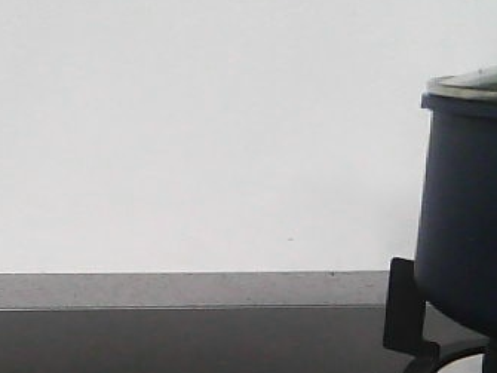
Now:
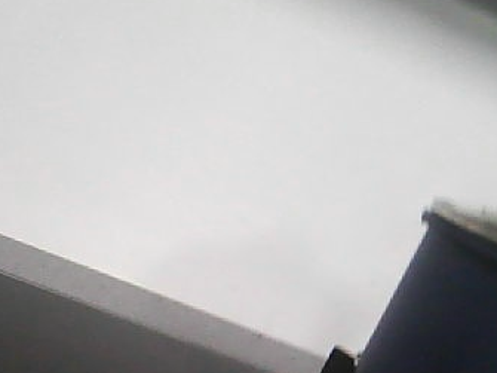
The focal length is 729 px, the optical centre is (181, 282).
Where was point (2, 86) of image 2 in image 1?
[1, 138]
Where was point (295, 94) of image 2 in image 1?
[274, 29]
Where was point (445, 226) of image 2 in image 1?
[447, 103]
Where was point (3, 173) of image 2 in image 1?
[34, 216]
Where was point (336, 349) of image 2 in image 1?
[397, 262]
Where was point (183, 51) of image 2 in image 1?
[151, 35]
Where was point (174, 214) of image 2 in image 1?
[204, 192]
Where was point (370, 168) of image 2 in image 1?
[377, 70]
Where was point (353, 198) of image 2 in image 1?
[372, 106]
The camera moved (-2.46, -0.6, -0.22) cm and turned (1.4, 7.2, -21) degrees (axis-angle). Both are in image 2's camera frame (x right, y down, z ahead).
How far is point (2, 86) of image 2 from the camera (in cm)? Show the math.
In image 1: (1, 138)
Lens distortion: small
Without the rotation = (1, 138) rotated by (-1.4, -7.2, 21) degrees = (-33, 78)
Parallax in x = -33 - 2 = -35 px
Pixels from centre = -33 - 181 = -214 px
Depth = (focal length * move right - pixels from centre * move ahead) / parallax = (729 * (-2.46) - (-214) * (-0.22)) / (-35) = (-1793.34 - 47.08) / (-35) = -1840.42 / (-35) = 52.6 cm
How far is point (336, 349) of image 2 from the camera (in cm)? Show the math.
In image 1: (397, 262)
Lens distortion: small
Without the rotation = (397, 262) rotated by (-1.4, -7.2, 21) degrees = (292, 340)
Parallax in x = 292 - 336 = -44 px
Pixels from centre = 292 - 181 = 111 px
Depth = (focal length * move right - pixels from centre * move ahead) / parallax = (729 * (-2.46) - 111 * (-0.22)) / (-44) = (-1793.34 - (-24.42)) / (-44) = -1768.92 / (-44) = 40.2 cm
